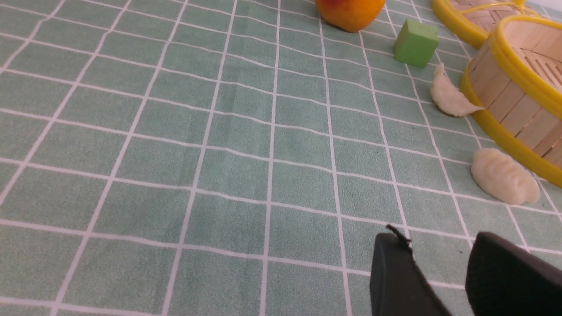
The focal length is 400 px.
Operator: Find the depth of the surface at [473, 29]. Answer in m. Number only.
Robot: 0.522
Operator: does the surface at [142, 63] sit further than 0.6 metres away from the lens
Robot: no
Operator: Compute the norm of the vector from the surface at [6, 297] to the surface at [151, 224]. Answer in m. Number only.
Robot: 0.071
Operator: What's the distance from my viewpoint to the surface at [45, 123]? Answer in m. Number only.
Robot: 0.248
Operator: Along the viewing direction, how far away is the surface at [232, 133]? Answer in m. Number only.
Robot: 0.289
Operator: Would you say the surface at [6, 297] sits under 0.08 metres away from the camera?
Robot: no
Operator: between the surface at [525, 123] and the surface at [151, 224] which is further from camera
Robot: surface at [525, 123]
